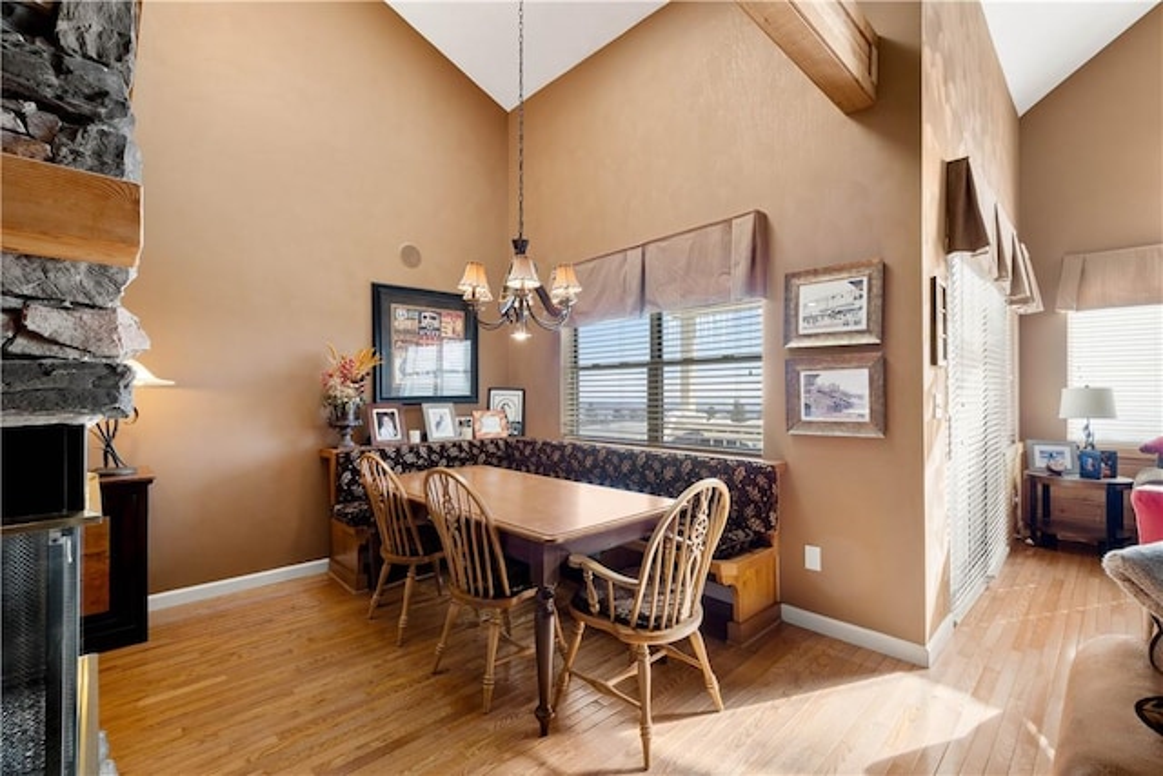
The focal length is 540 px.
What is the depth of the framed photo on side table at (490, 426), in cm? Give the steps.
Edges: (472, 424), (508, 424)
Physical size ≈ 30.5 cm
Size in pixels = 508 - 472 = 36 px
Depth = focal length · physical size / size in pixels = 540 · 30.5 / 36 = 457.5 cm
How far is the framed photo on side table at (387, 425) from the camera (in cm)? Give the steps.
Edges: (385, 404), (385, 445)
Physical size ≈ 31.0 cm
Size in pixels = 445 - 404 = 41 px
Depth = focal length · physical size / size in pixels = 540 · 31.0 / 41 = 408.3 cm
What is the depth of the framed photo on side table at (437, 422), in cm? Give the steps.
Edges: (439, 403), (439, 441)
Physical size ≈ 30.1 cm
Size in pixels = 441 - 403 = 38 px
Depth = focal length · physical size / size in pixels = 540 · 30.1 / 38 = 427.7 cm
